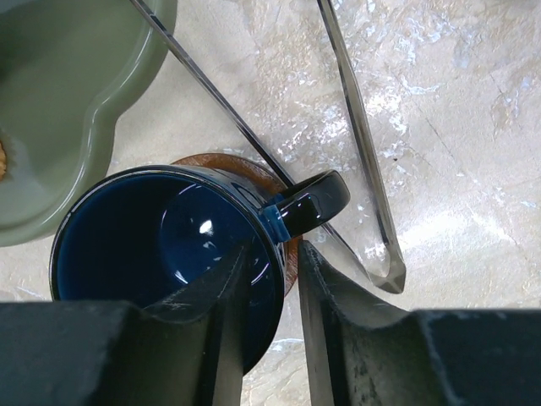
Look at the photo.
Relative to the camera, the brown saucer located at (237, 165) sits at a depth of one hundred ninety-eight millimetres.
The glossy navy cup located at (150, 227) appears at a camera distance of one hundred seventy-six millimetres.
